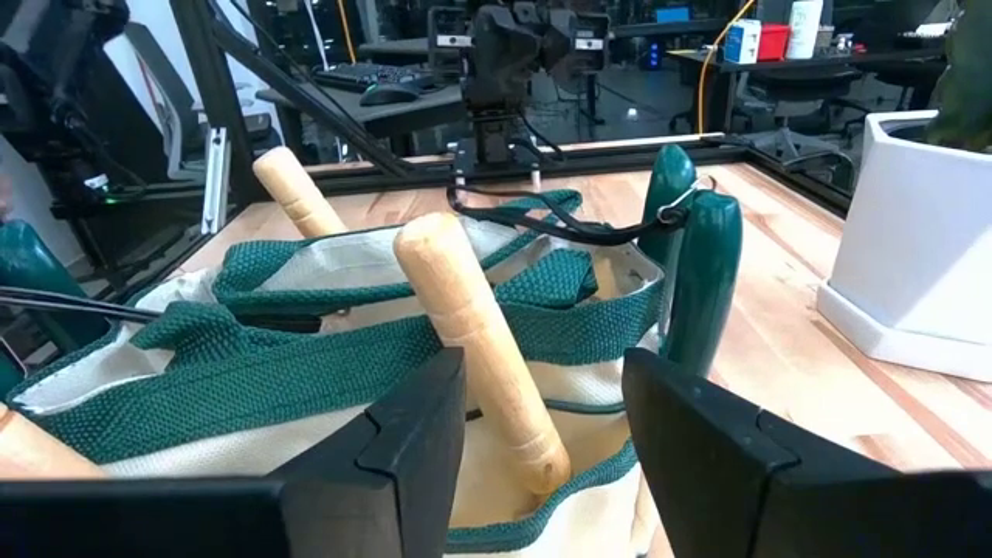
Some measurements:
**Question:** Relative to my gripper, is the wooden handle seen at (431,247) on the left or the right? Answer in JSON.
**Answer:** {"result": "left"}

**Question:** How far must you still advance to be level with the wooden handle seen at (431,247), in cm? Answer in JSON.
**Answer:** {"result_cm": 0.5}

